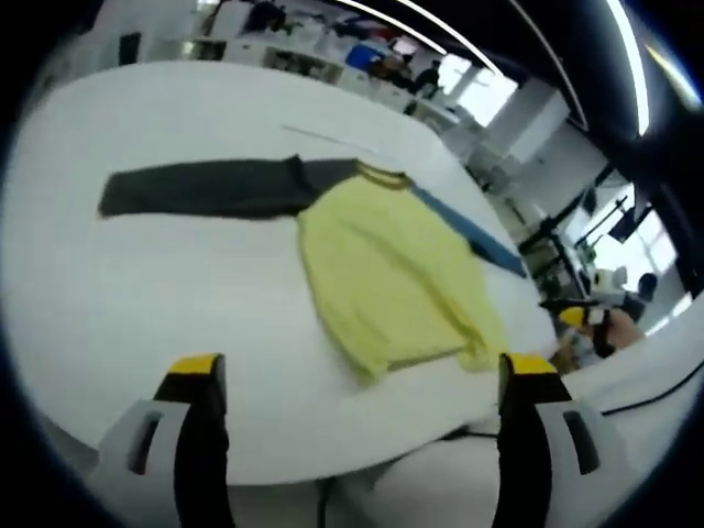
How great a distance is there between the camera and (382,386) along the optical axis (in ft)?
0.705

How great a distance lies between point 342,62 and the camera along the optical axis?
5.712 ft

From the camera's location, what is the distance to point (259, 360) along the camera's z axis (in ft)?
0.585

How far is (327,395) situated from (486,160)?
374.4 centimetres

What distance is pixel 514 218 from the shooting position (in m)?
3.817

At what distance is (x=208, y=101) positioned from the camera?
373 mm

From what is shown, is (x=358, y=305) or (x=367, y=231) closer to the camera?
(x=358, y=305)

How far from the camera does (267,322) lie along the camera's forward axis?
203 mm

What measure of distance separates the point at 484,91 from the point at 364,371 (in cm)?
610.1

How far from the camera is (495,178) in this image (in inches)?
118.74

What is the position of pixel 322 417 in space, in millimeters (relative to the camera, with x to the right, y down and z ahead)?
(-35, 143, 172)

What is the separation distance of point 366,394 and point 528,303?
1.692ft

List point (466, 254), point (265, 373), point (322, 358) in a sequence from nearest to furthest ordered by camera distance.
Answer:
point (265, 373) < point (322, 358) < point (466, 254)

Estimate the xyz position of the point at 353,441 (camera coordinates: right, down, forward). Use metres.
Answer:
(-0.007, 0.170, 0.167)

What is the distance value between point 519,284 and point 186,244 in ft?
2.278

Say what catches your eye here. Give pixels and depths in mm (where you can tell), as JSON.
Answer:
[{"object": "white table", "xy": [143, 297]}, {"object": "garment", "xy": [391, 268], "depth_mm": 314}]

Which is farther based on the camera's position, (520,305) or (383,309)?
(520,305)

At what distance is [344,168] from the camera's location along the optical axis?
16.38 inches
